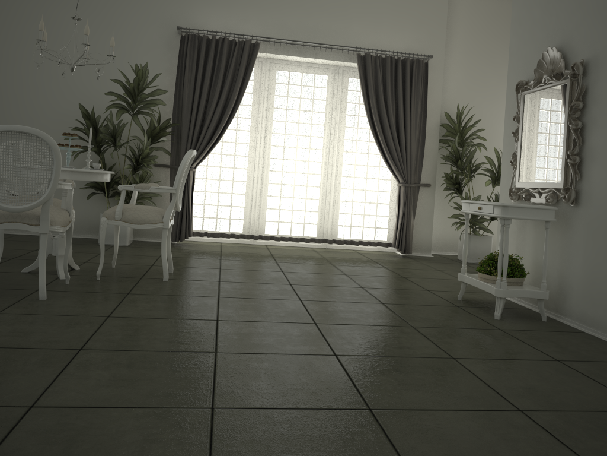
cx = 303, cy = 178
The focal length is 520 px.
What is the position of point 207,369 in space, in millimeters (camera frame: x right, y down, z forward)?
(-418, 826, 2274)

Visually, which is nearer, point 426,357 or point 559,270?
point 426,357

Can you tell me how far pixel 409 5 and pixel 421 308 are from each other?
4.67m

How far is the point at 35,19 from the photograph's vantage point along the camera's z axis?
636 cm

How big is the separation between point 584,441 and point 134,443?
152cm

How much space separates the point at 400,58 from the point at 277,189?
2.32m

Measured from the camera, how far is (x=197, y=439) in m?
1.65

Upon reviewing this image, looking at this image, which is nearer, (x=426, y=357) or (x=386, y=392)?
(x=386, y=392)

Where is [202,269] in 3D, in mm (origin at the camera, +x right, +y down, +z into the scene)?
(-924, 829, 4783)

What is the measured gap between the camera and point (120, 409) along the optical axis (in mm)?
1825

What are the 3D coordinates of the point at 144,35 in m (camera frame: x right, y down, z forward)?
(-1.99, -1.78, 6.55)

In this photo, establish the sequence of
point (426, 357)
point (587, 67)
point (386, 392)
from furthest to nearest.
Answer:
point (587, 67)
point (426, 357)
point (386, 392)

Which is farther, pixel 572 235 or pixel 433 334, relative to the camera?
pixel 572 235

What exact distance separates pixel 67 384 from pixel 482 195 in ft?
21.5

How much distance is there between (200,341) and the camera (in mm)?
2658

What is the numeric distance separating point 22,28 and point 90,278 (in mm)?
3912

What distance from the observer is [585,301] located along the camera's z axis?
3.49 metres

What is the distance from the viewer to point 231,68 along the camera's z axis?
6460 millimetres

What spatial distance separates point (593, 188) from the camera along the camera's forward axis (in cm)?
349

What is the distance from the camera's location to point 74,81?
6.43 meters

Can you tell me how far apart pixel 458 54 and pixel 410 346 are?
18.4 feet

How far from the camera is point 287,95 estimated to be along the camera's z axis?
22.1ft

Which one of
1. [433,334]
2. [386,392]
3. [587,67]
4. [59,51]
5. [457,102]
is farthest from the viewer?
[457,102]
